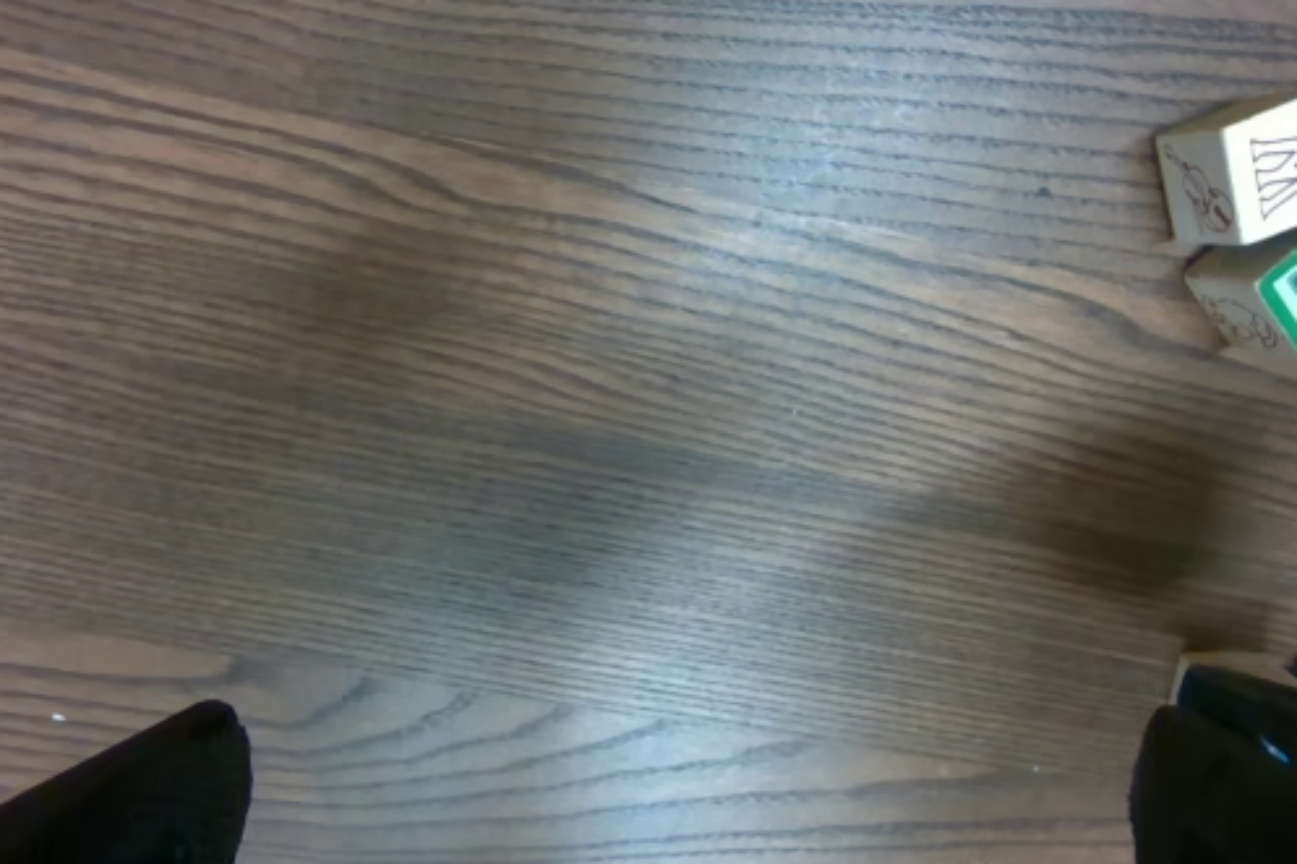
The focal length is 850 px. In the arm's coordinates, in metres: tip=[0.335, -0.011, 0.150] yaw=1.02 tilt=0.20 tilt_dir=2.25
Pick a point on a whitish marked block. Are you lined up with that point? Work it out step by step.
Whitish marked block: at (1259, 170)
Going straight down, the gripper lands at: (639, 425)
Error right in the picture ≈ 0.152 m
Error up in the picture ≈ 0.072 m
Picture right, in the arm's axes = (cos(yaw), sin(yaw)) = (cos(1.02), sin(1.02)) = (0.523, 0.852)
Picture up, in the arm's axes = (-sin(yaw), cos(yaw)) = (-0.852, 0.523)
Move = error right · picture right + error up · picture up = 0.152 · (0.523, 0.852) + 0.072 · (-0.852, 0.523) = (0.018, 0.167) m
Target = tip + move = (0.335, -0.011) + (0.018, 0.167) = (0.353, 0.156) m
Length of the move = √(0.018² + 0.167²) = 0.168 m
Lined up (within 0.02 m)? 0.168 ≥ 0.02, so no
